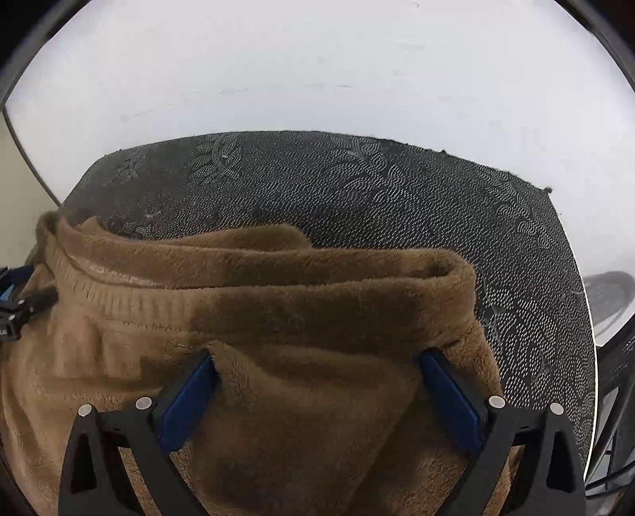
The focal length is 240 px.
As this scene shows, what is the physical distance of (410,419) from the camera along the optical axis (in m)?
0.084

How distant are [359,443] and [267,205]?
0.518 ft

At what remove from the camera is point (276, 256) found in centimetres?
12.0

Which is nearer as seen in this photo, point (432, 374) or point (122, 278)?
point (432, 374)

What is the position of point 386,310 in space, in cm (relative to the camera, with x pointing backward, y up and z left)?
(-9.7, -1.8, -2.9)

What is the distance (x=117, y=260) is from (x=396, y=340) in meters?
0.177

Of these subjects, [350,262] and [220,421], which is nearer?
[220,421]

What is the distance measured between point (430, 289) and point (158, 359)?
0.136m

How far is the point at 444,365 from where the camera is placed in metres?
0.083

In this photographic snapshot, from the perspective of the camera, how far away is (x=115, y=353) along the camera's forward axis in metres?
0.098

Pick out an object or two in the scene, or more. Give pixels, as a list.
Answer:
- white wall [318,60]

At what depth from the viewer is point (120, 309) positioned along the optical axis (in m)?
0.110

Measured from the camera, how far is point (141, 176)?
211 millimetres

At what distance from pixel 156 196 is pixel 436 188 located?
0.254 m

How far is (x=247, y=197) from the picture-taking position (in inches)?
6.94

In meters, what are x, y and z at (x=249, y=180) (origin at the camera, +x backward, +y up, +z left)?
(-0.188, 0.074, 0.056)

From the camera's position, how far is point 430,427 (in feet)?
0.256
